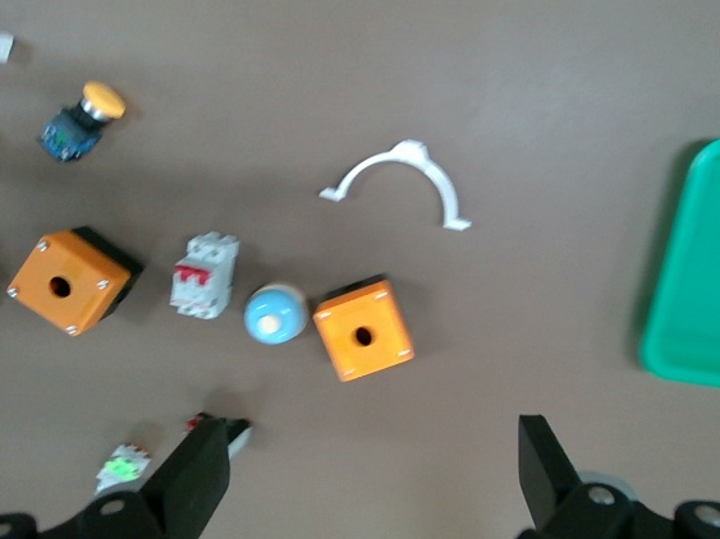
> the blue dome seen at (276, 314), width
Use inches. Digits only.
2.5
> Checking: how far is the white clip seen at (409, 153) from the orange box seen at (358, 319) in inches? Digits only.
6.8
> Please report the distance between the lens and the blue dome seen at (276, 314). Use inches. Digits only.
20.0
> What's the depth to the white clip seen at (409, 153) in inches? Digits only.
19.7
